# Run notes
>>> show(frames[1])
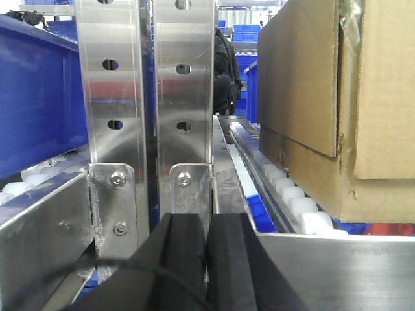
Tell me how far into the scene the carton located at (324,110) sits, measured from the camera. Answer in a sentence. In this image, the depth of the carton located at (324,110) is roughly 10.7 inches.
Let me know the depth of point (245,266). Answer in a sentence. Along the camera's viewing axis, point (245,266) is 3.2 inches out.
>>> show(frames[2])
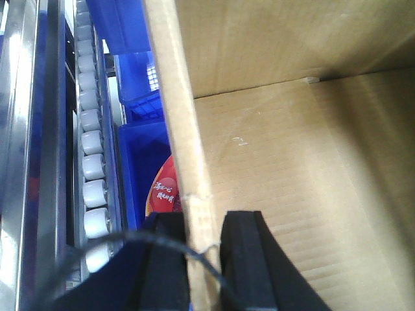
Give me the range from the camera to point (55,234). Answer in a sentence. The camera sees point (55,234) at a depth of 14.5 inches.
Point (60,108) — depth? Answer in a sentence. From the viewpoint of this photo, point (60,108) is 17.3 inches away.
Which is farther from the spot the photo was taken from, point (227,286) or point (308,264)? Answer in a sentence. Ranking point (227,286) and point (308,264) by depth, the farther comes out as point (308,264).
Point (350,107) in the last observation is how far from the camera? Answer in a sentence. The distance between the lens and point (350,107) in the last observation is 13.3 inches.
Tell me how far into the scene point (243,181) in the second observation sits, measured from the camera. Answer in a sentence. Point (243,181) in the second observation sits 12.1 inches from the camera.
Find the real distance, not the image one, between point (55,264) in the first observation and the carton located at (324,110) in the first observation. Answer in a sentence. The estimated distance from the carton located at (324,110) in the first observation to point (55,264) in the first observation is 9.8 inches.
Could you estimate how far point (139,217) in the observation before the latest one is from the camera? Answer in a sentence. The distance from the camera to point (139,217) in the observation before the latest one is 11.9 inches.
